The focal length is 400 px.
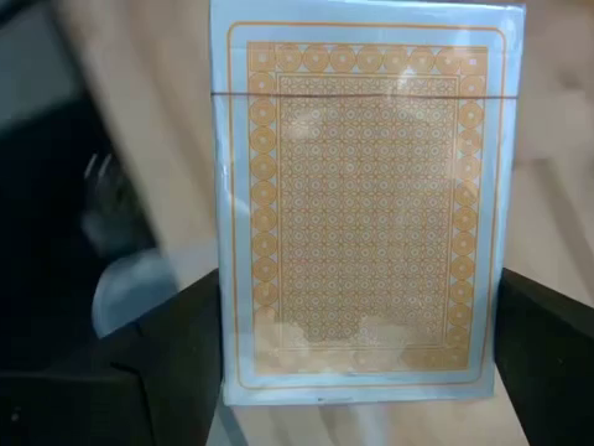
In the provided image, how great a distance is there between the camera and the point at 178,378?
0.236 feet

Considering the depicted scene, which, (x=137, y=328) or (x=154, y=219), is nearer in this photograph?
(x=137, y=328)

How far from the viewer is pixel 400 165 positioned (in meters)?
0.084

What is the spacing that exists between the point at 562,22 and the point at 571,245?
198 millimetres

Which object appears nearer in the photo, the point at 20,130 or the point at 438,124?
the point at 438,124

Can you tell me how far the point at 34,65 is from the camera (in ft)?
1.652

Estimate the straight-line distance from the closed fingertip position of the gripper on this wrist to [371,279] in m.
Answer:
0.021

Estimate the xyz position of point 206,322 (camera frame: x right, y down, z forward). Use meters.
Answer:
(-0.018, 0.020, 0.082)

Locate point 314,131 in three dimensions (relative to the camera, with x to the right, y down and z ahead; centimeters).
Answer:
(0.4, -1.9, 8.3)

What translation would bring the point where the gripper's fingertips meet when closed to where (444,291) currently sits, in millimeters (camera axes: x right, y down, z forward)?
(15, -2, -19)

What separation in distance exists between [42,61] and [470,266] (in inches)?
22.54

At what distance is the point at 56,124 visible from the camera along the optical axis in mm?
498

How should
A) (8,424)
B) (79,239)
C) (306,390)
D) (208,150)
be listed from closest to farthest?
(8,424) < (306,390) < (208,150) < (79,239)

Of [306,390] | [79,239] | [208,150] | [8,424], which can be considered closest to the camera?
[8,424]

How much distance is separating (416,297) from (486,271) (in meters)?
0.017

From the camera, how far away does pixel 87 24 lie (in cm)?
47.8

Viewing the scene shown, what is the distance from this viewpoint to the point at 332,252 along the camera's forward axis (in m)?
0.087

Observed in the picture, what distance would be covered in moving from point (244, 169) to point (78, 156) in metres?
0.475

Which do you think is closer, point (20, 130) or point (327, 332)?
point (327, 332)

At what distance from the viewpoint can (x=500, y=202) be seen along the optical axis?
0.282 feet

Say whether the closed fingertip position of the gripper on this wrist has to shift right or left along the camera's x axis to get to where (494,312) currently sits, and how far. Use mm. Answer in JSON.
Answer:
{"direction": "right", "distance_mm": 29}

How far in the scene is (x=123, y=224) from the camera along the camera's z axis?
1.556ft

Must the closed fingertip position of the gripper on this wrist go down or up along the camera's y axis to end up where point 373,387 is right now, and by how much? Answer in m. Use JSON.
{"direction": "down", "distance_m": 0.021}

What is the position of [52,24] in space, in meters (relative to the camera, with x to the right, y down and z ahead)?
(-0.288, -0.235, 0.492)

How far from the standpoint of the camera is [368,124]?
0.082 meters

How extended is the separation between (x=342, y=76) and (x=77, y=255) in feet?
1.658
